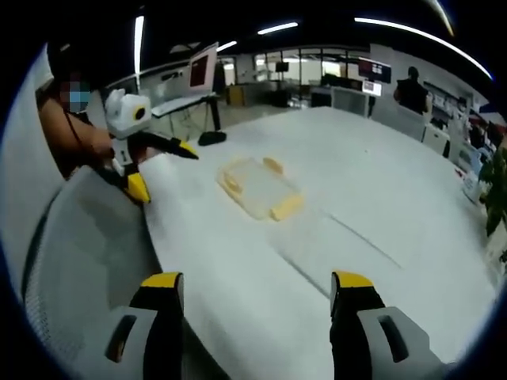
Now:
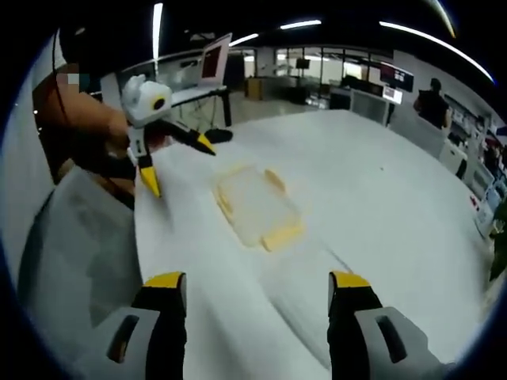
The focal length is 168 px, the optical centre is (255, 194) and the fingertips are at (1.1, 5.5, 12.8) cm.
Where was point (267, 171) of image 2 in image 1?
[265, 159]
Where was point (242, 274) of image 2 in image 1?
[256, 242]
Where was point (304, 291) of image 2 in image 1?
[314, 250]
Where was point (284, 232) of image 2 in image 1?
[288, 205]
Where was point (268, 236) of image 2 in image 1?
[275, 209]
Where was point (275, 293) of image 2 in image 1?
[288, 253]
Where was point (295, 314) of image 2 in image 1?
[309, 270]
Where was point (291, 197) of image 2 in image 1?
[289, 178]
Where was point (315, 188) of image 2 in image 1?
[309, 170]
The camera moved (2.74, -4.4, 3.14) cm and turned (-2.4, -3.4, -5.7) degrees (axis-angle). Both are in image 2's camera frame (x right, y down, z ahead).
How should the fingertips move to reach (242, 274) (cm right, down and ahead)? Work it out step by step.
Match in image 1: (256, 242)
Lens distortion: too large to triangulate
Estimated depth ≈ 20.1 cm
Right of the camera ≈ -1.7 cm
Down from the camera ≈ 10.4 cm
Offset = (right, down, depth) - fingertips = (-1.7, 10.4, 20.1) - (1.1, 5.5, 12.8) = (-2.8, 4.9, 7.3) cm
Between the fingers? no
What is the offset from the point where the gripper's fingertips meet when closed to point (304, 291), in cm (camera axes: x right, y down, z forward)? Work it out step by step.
Match in image 1: (314, 250)
Lens distortion: too large to triangulate
Estimated depth ≈ 17.8 cm
Right of the camera ≈ 6.1 cm
Down from the camera ≈ 12.2 cm
Offset = (right, down, depth) - fingertips = (6.1, 12.2, 17.8) - (1.1, 5.5, 12.8) = (5.0, 6.7, 5.0) cm
Between the fingers? no
